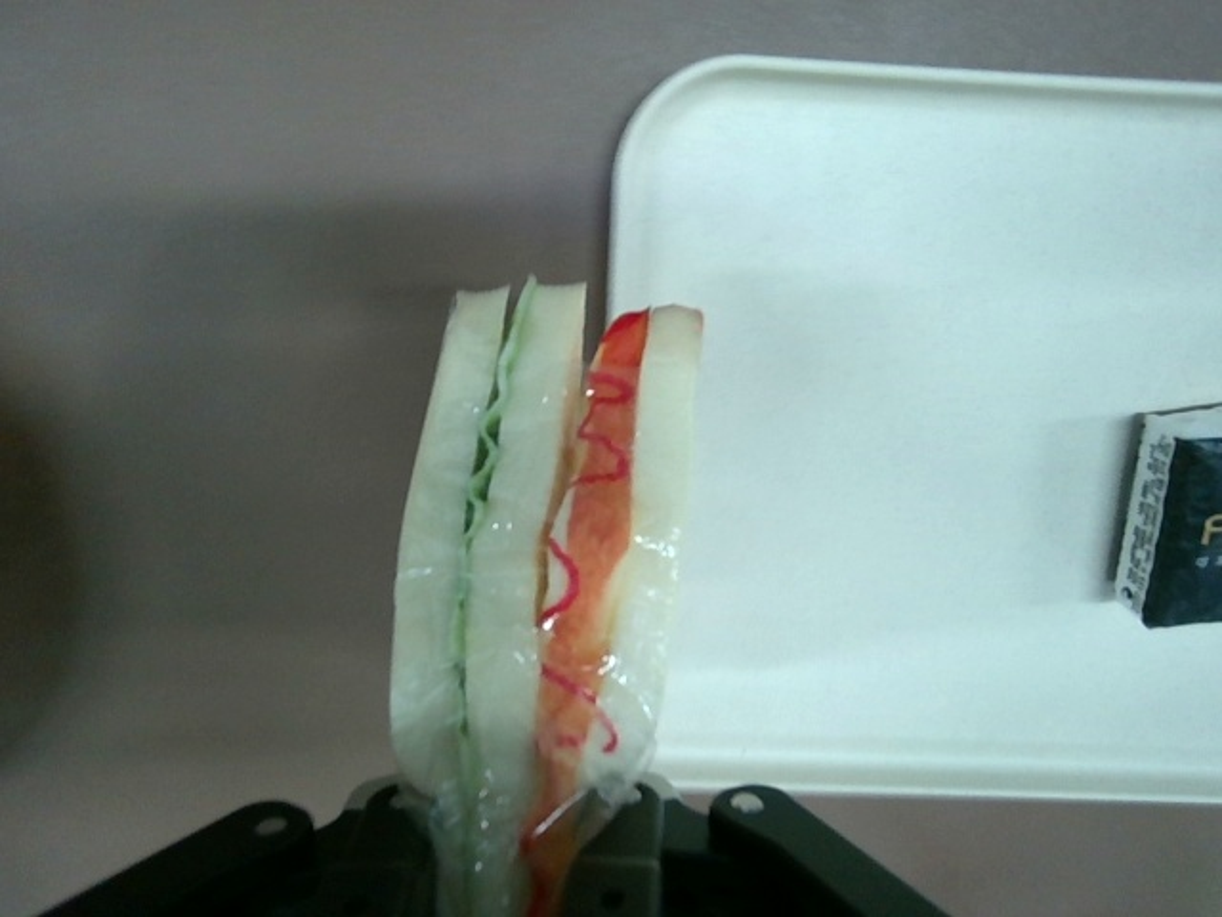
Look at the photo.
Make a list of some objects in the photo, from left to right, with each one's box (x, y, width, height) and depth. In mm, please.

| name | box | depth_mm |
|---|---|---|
| white tray | [611, 57, 611, 743] | 238 |
| black box | [1117, 407, 105, 220] | 246 |

